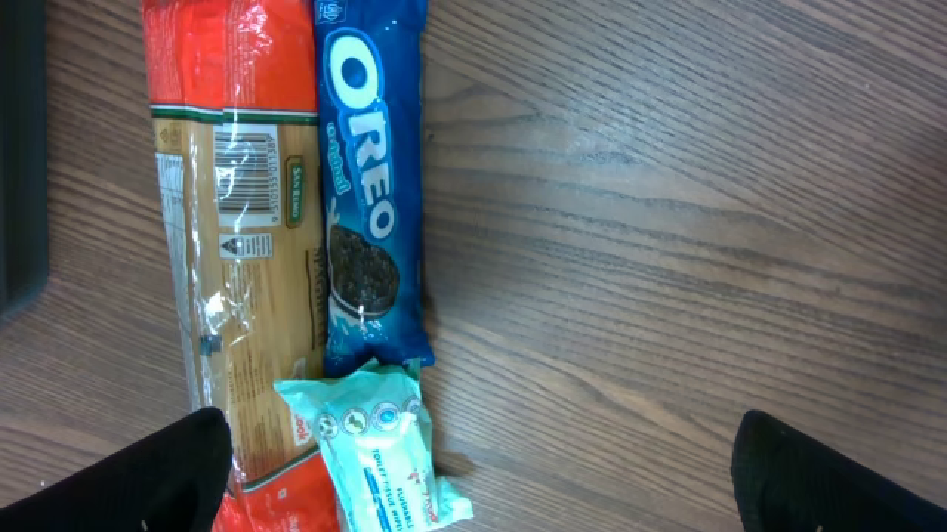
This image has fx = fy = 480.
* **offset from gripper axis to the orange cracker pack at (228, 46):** 3.9 inches to the left; 2.7 inches up
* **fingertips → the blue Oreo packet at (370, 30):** 6.8 inches
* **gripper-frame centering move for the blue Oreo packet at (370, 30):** 1.7 inches to the left; 2.9 inches up
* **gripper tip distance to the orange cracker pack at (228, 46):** 7.2 inches
